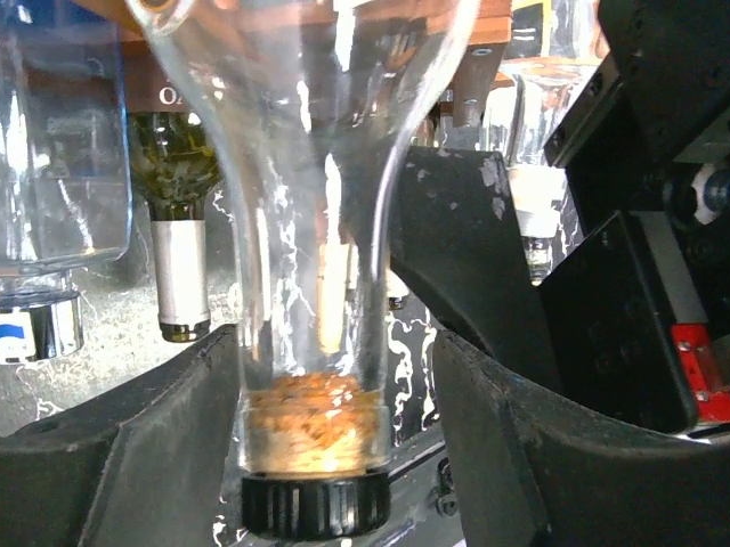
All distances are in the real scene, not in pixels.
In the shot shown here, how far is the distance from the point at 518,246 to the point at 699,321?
5.5 cm

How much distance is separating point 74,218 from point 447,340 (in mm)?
132

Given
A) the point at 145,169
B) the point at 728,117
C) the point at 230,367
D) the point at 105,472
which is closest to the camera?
the point at 105,472

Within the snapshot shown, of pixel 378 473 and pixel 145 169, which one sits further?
pixel 145 169

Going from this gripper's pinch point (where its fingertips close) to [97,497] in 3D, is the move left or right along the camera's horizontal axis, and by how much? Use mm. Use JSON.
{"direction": "left", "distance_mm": 26}

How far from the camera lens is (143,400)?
0.280 ft

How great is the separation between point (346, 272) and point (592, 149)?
0.083m

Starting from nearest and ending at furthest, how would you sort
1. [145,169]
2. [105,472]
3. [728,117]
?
[105,472], [728,117], [145,169]

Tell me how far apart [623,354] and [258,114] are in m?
0.095

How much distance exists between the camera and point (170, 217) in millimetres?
260

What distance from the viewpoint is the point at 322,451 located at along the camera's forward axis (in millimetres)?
104

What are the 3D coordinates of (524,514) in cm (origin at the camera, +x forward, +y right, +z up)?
(7.6, 2.4, -3.7)

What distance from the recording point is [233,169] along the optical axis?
10.5 cm

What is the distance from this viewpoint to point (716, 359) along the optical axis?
0.098 m

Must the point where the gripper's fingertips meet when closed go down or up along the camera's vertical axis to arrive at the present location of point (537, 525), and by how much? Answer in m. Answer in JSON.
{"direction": "down", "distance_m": 0.017}

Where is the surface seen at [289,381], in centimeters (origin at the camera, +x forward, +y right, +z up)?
(10.7, -1.7, -2.3)

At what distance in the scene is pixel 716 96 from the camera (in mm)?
91

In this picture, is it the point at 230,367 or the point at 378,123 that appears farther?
the point at 230,367

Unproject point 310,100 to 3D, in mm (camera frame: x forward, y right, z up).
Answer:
(98, -11, 34)

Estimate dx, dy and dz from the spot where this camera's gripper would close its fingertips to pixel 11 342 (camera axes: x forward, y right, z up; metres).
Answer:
(0.017, -0.115, -0.005)

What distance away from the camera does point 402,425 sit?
512 mm

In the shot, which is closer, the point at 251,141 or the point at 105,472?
the point at 105,472

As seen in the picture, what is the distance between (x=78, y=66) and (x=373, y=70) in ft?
0.407

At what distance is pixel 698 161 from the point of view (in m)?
0.104

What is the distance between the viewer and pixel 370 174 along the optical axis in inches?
4.25

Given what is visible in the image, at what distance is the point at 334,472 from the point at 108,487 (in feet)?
0.164

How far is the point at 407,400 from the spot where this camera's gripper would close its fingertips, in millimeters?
384
